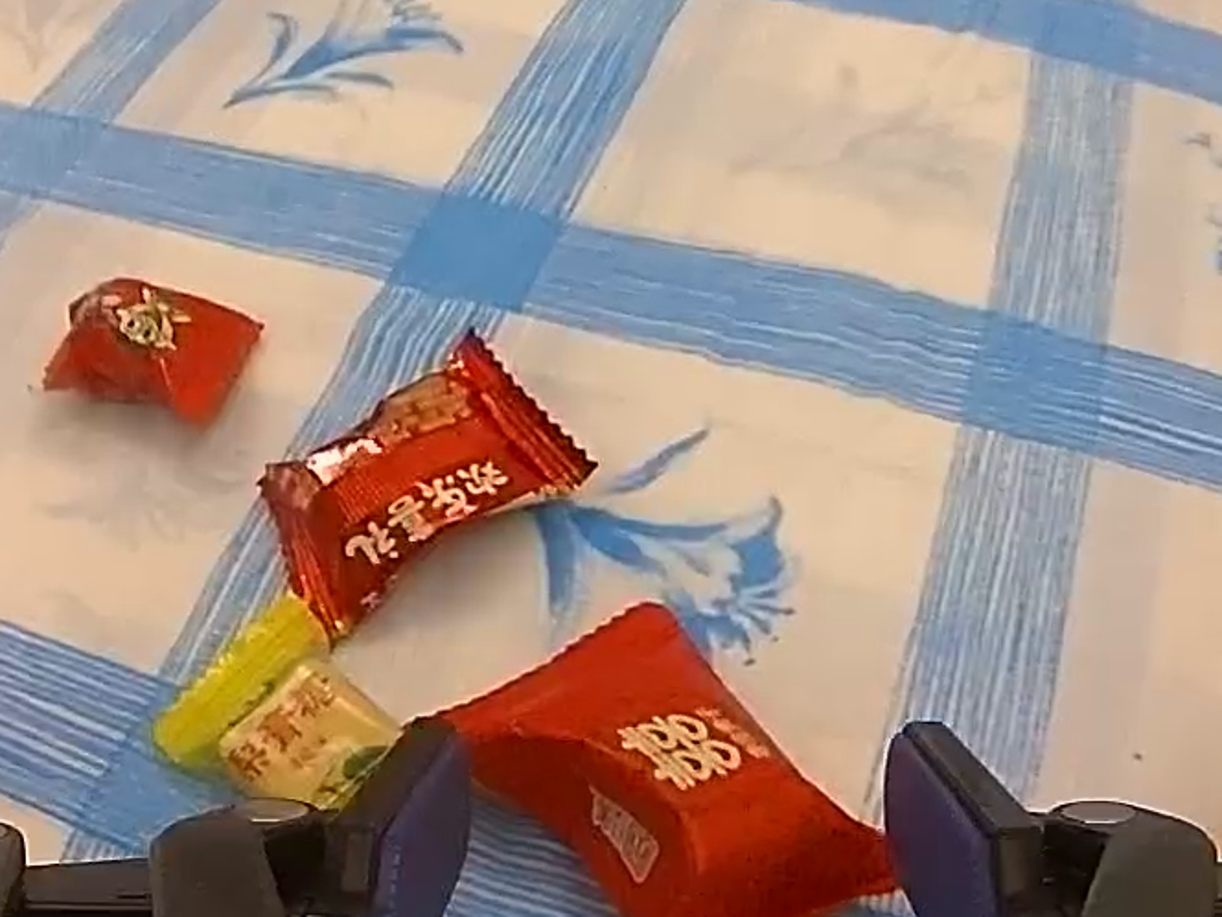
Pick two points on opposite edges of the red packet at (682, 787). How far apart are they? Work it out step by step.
True size ≈ 3.2 cm
Edges: (582, 871), (759, 724)
Apparent size = √((759 − 582)² + (871 − 724)²) = 230 px
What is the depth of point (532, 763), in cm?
18.7
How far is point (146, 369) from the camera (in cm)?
23.5
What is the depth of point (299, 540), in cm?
22.2
